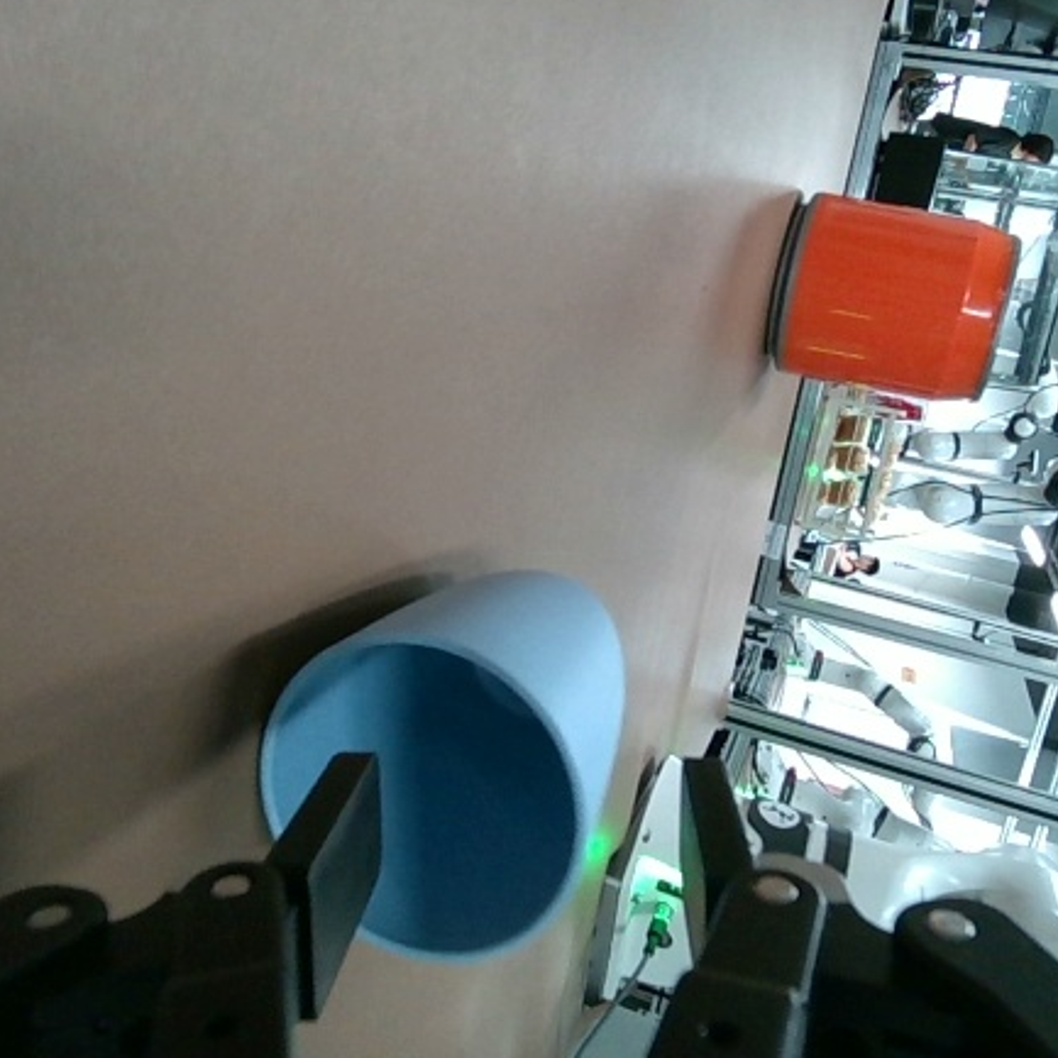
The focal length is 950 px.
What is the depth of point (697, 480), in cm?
73.5
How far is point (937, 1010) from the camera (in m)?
0.10
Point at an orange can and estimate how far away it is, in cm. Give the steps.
Location: (888, 299)
Edges: (875, 387), (908, 209)
Size in the image = √((908 - 875)² + (387 - 209)²) = 181 px
Real size ≈ 17.2 cm
Depth = focal length × real size / size in the image = 950 × 17.2 / 181 = 90.3 cm
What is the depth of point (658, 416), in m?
0.55
